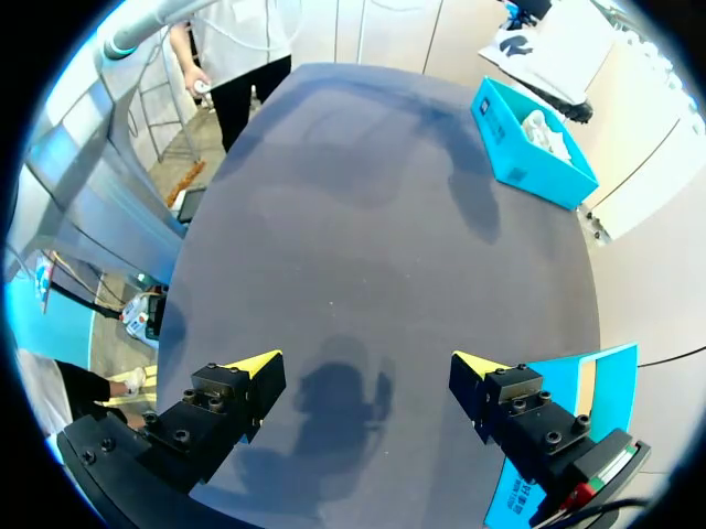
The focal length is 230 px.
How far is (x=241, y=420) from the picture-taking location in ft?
0.201

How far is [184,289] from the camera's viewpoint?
31.8 cm

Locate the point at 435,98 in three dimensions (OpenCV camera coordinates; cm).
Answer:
(21.8, -56.0, 57.8)

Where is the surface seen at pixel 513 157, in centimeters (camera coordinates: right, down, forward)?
(31.7, -25.0, 38.9)

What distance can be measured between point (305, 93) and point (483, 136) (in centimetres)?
54.1

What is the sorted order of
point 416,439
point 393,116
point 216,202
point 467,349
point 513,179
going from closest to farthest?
1. point 416,439
2. point 467,349
3. point 216,202
4. point 513,179
5. point 393,116

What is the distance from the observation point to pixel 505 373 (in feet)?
0.232

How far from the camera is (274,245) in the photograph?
14.23 inches

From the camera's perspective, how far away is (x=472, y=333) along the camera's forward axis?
1.114 ft

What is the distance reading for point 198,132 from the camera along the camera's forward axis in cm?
151.0

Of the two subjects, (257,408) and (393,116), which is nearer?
(257,408)

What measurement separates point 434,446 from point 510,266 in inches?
13.75

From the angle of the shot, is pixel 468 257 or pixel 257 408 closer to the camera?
pixel 257 408

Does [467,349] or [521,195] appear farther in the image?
[521,195]

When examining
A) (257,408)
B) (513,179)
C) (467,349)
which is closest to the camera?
(257,408)

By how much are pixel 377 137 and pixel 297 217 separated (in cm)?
27.5

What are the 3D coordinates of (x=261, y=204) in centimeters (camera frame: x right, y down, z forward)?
(-19.6, -12.4, 38.6)

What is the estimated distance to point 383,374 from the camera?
31.0cm

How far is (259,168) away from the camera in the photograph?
0.416m

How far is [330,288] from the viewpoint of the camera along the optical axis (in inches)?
13.61

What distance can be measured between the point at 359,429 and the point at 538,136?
83.3cm

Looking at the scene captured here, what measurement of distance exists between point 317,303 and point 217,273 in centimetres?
18.4
